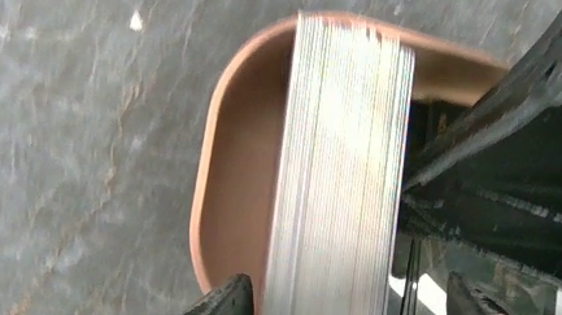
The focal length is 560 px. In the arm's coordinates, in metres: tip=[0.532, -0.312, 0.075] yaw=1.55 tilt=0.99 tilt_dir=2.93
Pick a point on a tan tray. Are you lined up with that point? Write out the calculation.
Tan tray: at (457, 71)
Where the gripper would land if lowered straight down: (346, 285)
Offset right in the picture ≈ 0.044 m
Offset up in the picture ≈ 0.069 m
Picture right, in the arm's axes = (cos(yaw), sin(yaw)) = (cos(1.55), sin(1.55)) = (0.021, 1.000)
Picture up, in the arm's axes = (-sin(yaw), cos(yaw)) = (-1.000, 0.021)
Move = offset right × picture right + offset up × picture up = 0.044 × (0.021, 1.000) + 0.069 × (-1.000, 0.021) = (-0.068, 0.045) m
Target = tip + move = (0.532, -0.312) + (-0.068, 0.045) = (0.464, -0.267) m
Distance to move = √((-0.068)² + 0.045²) = 0.082 m
Lined up (within 0.02 m)? 0.082 ≥ 0.02, so no
